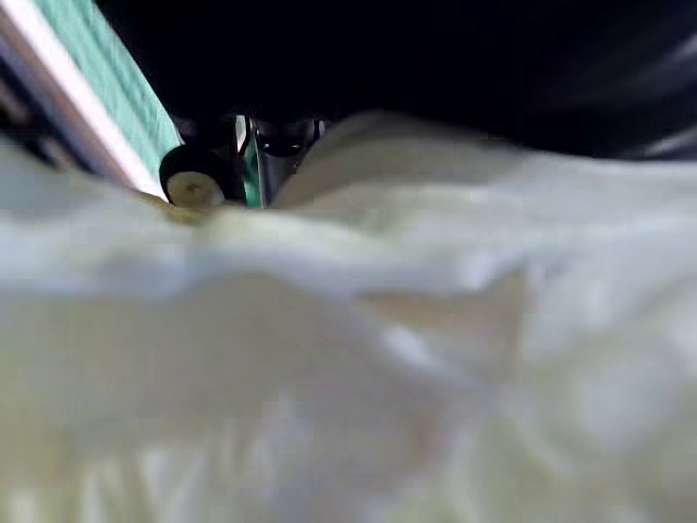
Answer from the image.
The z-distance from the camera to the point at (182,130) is 0.102 m.
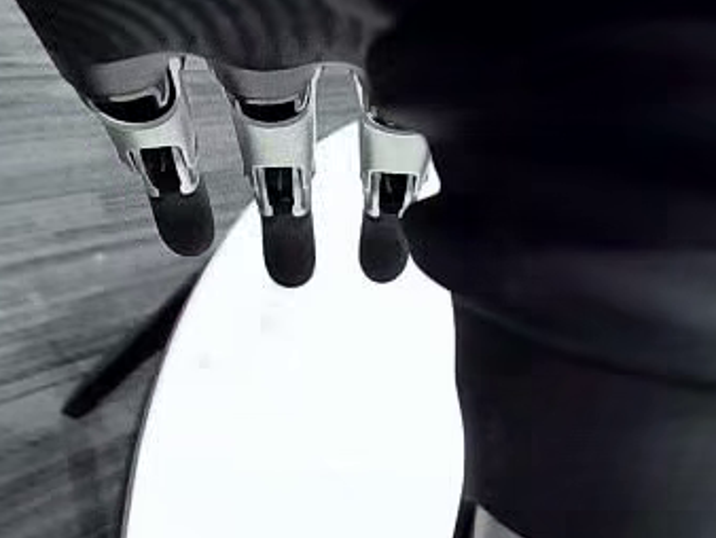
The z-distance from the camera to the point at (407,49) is 0.069 m.
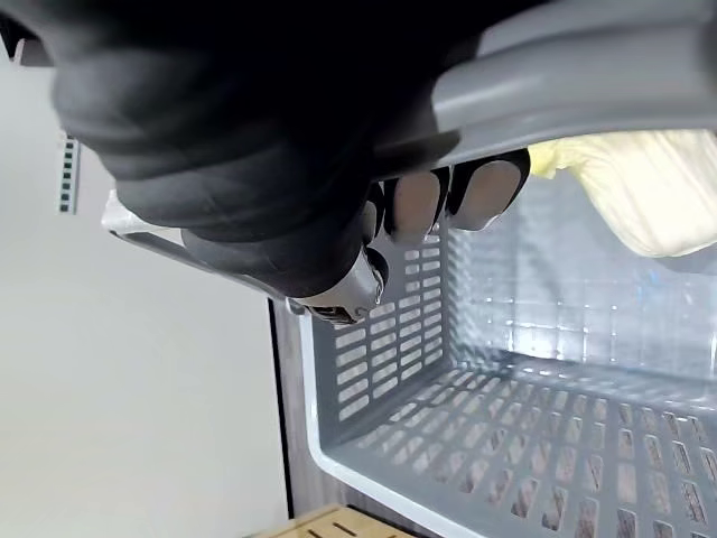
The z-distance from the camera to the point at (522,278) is 0.322 m.
